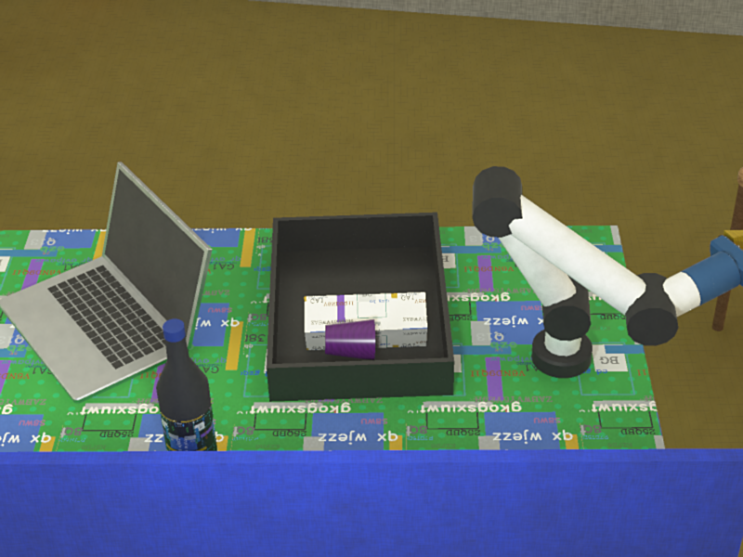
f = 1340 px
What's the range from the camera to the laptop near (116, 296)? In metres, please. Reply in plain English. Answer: The depth is 2.37 meters.
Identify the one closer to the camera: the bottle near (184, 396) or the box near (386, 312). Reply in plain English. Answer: That's the bottle.
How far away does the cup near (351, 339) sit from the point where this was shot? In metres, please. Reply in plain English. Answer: That's 2.15 meters.
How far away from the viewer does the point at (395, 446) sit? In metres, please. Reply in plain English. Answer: 2.09 meters.
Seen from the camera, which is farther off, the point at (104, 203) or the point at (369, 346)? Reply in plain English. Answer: The point at (104, 203) is further away.
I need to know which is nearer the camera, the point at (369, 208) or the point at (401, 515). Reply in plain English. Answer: The point at (401, 515) is nearer.
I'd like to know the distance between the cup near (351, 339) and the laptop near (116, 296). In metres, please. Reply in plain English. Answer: My estimate is 0.48 meters.
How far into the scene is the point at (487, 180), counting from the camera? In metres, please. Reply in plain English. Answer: Roughly 2.03 meters from the viewpoint.
